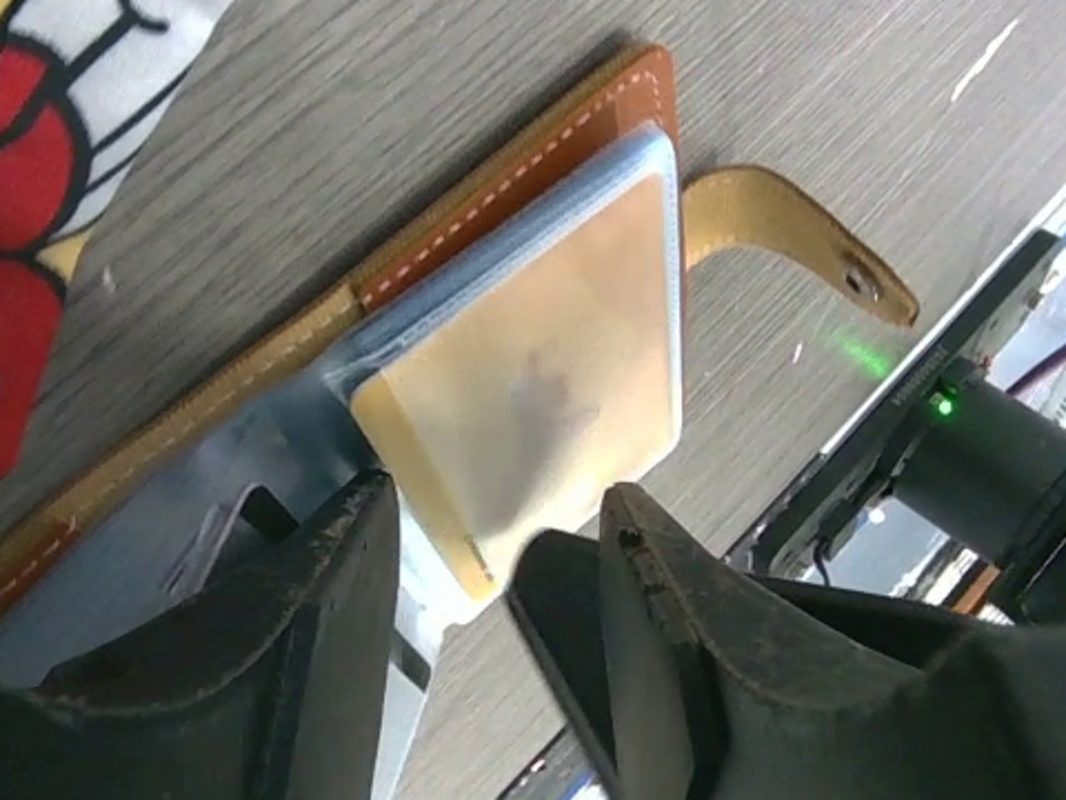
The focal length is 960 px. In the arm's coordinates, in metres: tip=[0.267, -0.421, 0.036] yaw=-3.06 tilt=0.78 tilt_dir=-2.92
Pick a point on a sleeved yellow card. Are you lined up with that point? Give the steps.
Sleeved yellow card: pixel (534, 390)
Where the gripper would land if lowered straight down: (479, 473)
Gap right in the picture ≈ 0.012 m
Gap up in the picture ≈ 0.010 m
Picture right, in the arm's axes = (cos(yaw), sin(yaw)) = (cos(-3.06), sin(-3.06)) = (-0.997, -0.082)
Picture up, in the arm's axes = (-sin(yaw), cos(yaw)) = (0.082, -0.997)
Move = gap right · picture right + gap up · picture up = 0.012 · (-0.997, -0.082) + 0.010 · (0.082, -0.997) = (-0.011, -0.011) m
Goal = tip + move = (0.267, -0.421) + (-0.011, -0.011) = (0.256, -0.432) m
Distance to move = √((-0.011)² + (-0.011)²) = 0.016 m
Lined up (within 0.02 m)? 0.016 < 0.02, so yes
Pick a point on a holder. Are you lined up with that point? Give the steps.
Holder: pixel (500, 198)
Where the gripper would land if lowered straight down: (479, 473)
Gap right in the picture ≈ 0.011 m
Gap up in the picture ≈ 0.043 m
Picture right, in the arm's axes = (cos(yaw), sin(yaw)) = (cos(-3.06), sin(-3.06)) = (-0.997, -0.082)
Picture up, in the arm's axes = (-sin(yaw), cos(yaw)) = (0.082, -0.997)
Move = gap right · picture right + gap up · picture up = 0.011 · (-0.997, -0.082) + 0.043 · (0.082, -0.997) = (-0.007, -0.044) m
Goal = tip + move = (0.267, -0.421) + (-0.007, -0.044) = (0.260, -0.465) m
Distance to move = √((-0.007)² + (-0.044)²) = 0.045 m
Lined up (within 0.02 m)? 0.045 ≥ 0.02, so no
